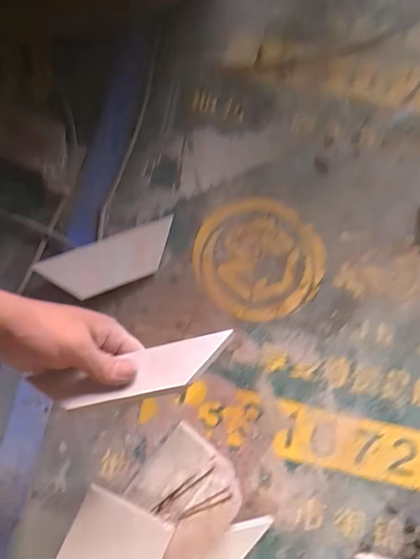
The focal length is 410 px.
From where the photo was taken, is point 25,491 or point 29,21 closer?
point 25,491

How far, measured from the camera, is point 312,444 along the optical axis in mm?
498

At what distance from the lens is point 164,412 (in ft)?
1.625

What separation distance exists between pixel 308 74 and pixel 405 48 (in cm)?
15.4

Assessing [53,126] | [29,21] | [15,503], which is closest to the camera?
[15,503]

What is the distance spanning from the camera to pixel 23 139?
0.557 m

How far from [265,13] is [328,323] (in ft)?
1.522

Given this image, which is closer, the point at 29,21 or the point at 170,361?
the point at 170,361

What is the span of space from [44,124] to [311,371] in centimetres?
48.2

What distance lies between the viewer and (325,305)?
531 millimetres

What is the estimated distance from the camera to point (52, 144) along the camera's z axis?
55.1cm

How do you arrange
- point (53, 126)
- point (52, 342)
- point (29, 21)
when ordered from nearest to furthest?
point (52, 342), point (53, 126), point (29, 21)

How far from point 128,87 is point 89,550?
2.081 ft

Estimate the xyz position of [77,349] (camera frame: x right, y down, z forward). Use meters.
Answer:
(-0.104, 0.055, 0.314)

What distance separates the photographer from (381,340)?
0.524m

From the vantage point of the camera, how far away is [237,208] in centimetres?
53.9

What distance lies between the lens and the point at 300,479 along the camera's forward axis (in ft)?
1.615

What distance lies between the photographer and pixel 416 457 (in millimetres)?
498

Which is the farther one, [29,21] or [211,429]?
[29,21]

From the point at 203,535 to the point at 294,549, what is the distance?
0.398 ft

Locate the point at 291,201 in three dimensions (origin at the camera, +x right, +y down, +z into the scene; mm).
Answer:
(107, -104, 541)

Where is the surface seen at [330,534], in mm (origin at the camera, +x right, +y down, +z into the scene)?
(140, 299, 485)

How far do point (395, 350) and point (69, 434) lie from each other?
16.43 inches
